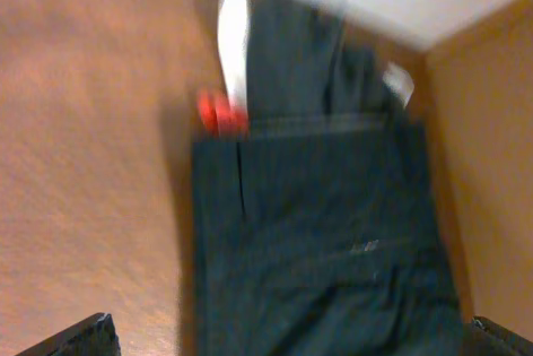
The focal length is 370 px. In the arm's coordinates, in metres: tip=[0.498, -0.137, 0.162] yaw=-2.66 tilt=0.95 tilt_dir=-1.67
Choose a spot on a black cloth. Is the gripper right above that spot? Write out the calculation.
Black cloth: pixel (330, 329)
Spot straight below the gripper: (115, 323)
Offset right in the image ≈ 0.164 m
Offset up in the image ≈ -0.004 m
Image right, in the arm's axes = (cos(yaw), sin(yaw)) = (cos(-2.66), sin(-2.66)) = (-0.886, -0.463)
Image up, in the arm's axes = (-sin(yaw), cos(yaw)) = (0.463, -0.886)
Move = offset right · image right + offset up · image up = 0.164 · (-0.886, -0.463) + (-0.004) · (0.463, -0.886) = (-0.147, -0.072) m
Target = tip + move = (0.498, -0.137) + (-0.147, -0.072) = (0.351, -0.209) m
Distance to move = √((-0.147)² + (-0.072)²) = 0.164 m
Lined up (within 0.02 m)? 0.164 ≥ 0.02, so no
